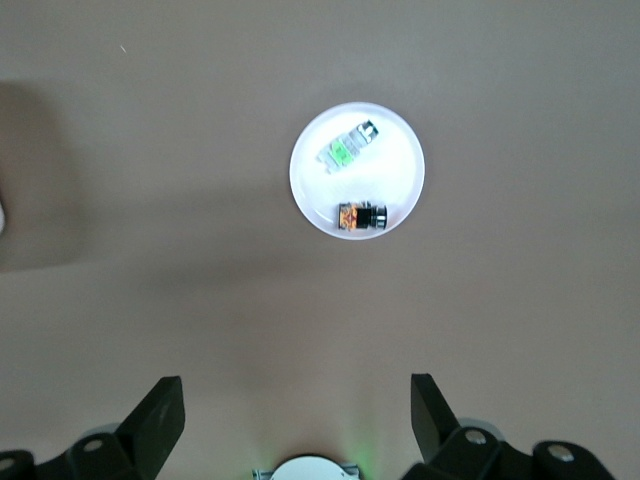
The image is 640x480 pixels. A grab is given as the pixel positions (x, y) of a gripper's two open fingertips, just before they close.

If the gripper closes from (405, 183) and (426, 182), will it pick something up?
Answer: Yes

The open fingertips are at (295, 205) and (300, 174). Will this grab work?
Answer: No

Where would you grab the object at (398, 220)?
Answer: [[343, 243], [376, 198]]

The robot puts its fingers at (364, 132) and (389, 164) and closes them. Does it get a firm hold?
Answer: No

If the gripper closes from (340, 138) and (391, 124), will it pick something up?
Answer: No

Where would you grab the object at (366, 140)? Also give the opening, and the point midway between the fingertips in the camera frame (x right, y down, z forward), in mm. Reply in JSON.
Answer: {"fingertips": [[334, 129], [360, 161]], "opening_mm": 57, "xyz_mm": [34, -130, 524]}

